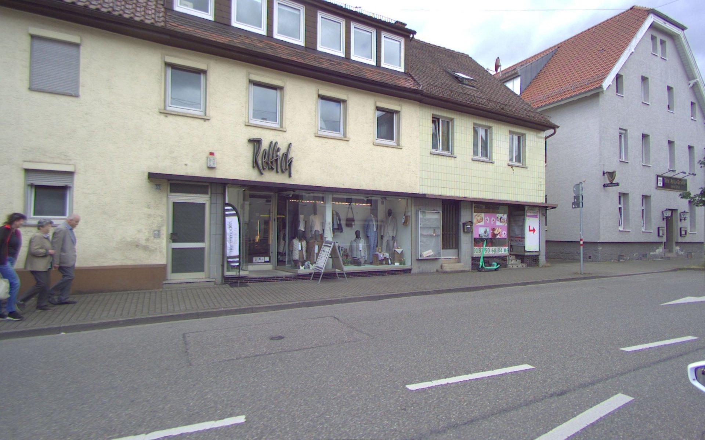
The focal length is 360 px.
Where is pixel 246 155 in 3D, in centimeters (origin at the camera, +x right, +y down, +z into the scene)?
(-289, -172, 963)

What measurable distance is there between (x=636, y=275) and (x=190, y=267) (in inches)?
527

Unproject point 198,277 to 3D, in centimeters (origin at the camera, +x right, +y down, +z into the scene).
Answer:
(-390, 132, 898)

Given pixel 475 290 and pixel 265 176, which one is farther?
pixel 265 176

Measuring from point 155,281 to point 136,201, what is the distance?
1861 mm

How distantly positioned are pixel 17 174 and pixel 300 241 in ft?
21.1

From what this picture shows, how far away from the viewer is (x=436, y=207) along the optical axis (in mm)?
12793

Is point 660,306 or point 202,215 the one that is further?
point 202,215

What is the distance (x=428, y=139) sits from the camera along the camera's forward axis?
1265cm

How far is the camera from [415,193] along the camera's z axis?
40.6ft

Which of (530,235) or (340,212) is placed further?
(530,235)

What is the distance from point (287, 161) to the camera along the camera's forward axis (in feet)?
33.1

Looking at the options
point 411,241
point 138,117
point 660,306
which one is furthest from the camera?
point 411,241

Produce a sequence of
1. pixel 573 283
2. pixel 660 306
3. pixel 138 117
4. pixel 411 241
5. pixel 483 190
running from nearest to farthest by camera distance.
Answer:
1. pixel 660 306
2. pixel 138 117
3. pixel 573 283
4. pixel 411 241
5. pixel 483 190

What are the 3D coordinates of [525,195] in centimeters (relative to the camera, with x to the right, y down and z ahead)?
(718, -111, 1524)

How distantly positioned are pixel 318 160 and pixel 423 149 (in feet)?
13.1

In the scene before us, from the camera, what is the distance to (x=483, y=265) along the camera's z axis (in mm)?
13470

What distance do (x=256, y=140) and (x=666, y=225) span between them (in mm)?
23598

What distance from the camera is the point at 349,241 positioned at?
1205 centimetres

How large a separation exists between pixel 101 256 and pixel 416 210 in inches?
350

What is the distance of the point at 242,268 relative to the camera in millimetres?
9554

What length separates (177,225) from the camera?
29.6ft

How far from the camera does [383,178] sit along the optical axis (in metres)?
11.7
